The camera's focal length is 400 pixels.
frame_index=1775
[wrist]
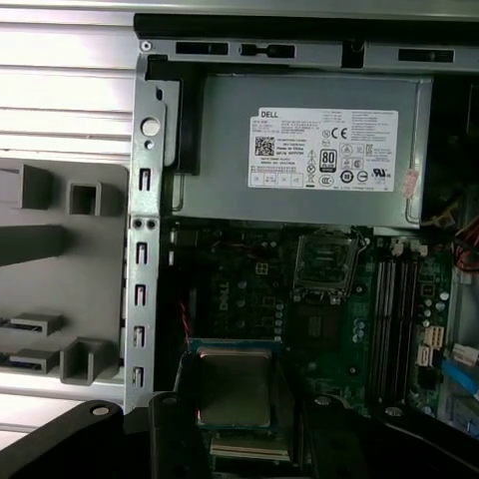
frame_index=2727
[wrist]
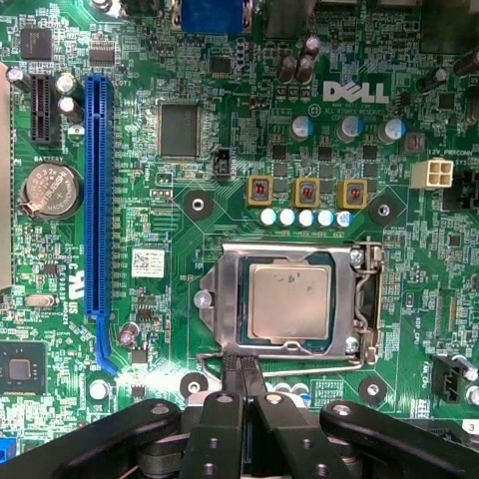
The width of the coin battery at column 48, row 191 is 2 cm.
